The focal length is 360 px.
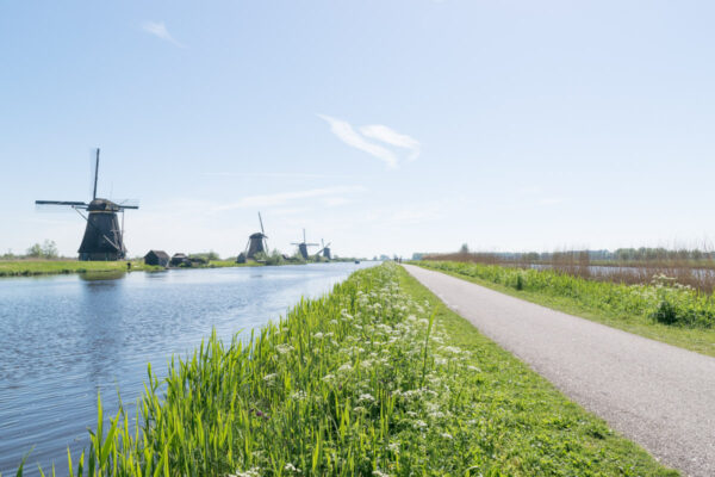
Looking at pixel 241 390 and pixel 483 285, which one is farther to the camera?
pixel 483 285

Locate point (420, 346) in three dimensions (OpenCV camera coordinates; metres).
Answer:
(1.06, 1.82, 6.16)

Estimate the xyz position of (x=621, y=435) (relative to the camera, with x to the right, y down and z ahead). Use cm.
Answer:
(339, 253, 468)

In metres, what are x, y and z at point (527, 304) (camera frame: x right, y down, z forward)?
(7.44, 2.90, 15.95)

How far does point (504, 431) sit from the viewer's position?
15.8 feet

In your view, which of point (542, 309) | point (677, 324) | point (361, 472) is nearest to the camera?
point (361, 472)

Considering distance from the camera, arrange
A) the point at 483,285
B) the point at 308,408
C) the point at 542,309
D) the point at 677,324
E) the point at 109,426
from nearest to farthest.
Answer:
the point at 308,408, the point at 109,426, the point at 677,324, the point at 542,309, the point at 483,285

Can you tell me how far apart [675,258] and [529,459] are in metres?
20.3

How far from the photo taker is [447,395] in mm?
4891

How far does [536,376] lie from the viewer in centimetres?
685

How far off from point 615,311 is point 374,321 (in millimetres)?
10610

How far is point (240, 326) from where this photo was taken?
1559 cm

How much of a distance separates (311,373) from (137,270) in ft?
233

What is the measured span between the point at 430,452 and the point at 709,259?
778 inches

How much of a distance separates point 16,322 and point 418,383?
20.7 meters

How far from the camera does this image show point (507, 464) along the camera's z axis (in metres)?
4.11

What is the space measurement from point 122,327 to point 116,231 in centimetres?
5642

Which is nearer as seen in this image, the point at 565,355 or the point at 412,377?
the point at 412,377

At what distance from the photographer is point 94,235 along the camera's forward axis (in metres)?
60.6

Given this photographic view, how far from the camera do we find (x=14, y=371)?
33.5ft

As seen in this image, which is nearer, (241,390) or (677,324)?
(241,390)

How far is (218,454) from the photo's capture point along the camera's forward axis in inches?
150

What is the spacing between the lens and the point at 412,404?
501 centimetres
